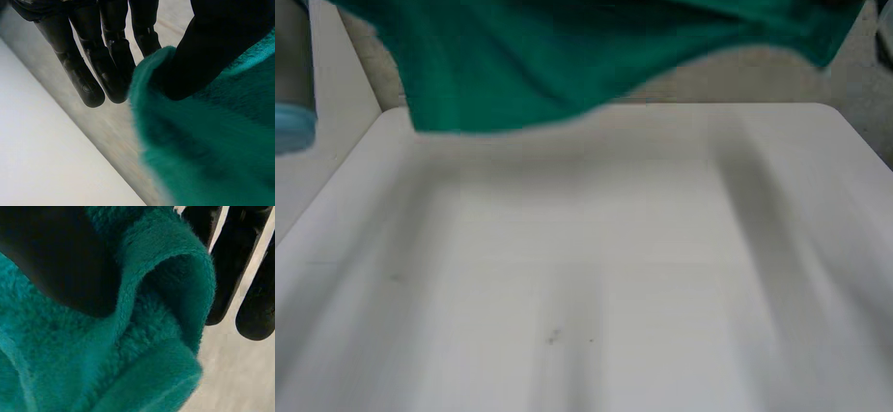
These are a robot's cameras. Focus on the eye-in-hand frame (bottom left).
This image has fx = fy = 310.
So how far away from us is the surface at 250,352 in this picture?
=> 54.2 centimeters.
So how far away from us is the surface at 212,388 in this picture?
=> 54.4 centimeters.
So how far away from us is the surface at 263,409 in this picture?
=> 52.0 centimeters.
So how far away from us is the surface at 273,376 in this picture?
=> 52.7 centimeters.
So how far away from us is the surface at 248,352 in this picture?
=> 54.3 centimeters.
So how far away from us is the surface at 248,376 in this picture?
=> 53.6 centimeters.
